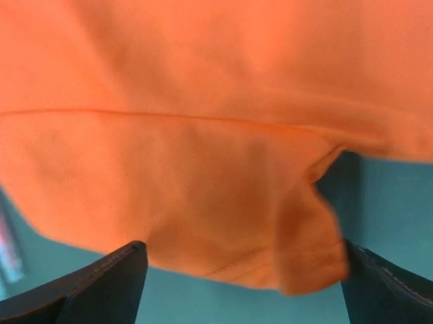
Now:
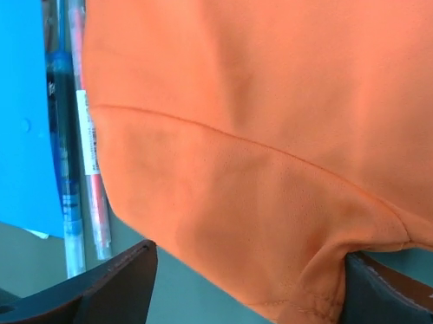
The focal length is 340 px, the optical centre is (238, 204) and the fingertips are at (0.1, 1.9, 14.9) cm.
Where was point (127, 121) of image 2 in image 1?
[12, 127]
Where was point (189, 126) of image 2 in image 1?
[81, 115]
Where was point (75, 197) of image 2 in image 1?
out of view
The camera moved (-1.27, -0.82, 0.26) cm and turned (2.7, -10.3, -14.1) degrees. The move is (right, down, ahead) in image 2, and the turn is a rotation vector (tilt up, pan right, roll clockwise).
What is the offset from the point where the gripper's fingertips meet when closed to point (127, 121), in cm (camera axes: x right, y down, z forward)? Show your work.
Match in image 1: (12, 127)
Lens distortion: too large to triangulate
Estimated depth ≈ 16.5 cm
Right of the camera = (x - centre x) * depth / focal length = (127 - 238) * 16.5 / 340 = -5.4 cm
Down from the camera = (y - centre y) * depth / focal length = (121 - 204) * 16.5 / 340 = -4.0 cm
From the fingertips = (right, down, depth) - fingertips = (-5.4, -4.0, 16.5) - (0.1, 1.9, 14.9) = (-5.5, -5.9, 1.6) cm
If I closed now, would that point be between the fingertips? no
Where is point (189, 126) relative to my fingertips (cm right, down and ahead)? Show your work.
Match in image 1: (81, 115)
Lens distortion: too large to triangulate
Estimated depth ≈ 15.2 cm
Right of the camera = (x - centre x) * depth / focal length = (189 - 238) * 15.2 / 340 = -2.2 cm
Down from the camera = (y - centre y) * depth / focal length = (126 - 204) * 15.2 / 340 = -3.5 cm
From the fingertips = (right, down, depth) - fingertips = (-2.2, -3.5, 15.2) - (0.1, 1.9, 14.9) = (-2.3, -5.4, 0.3) cm
If I closed now, would that point be between the fingertips? no
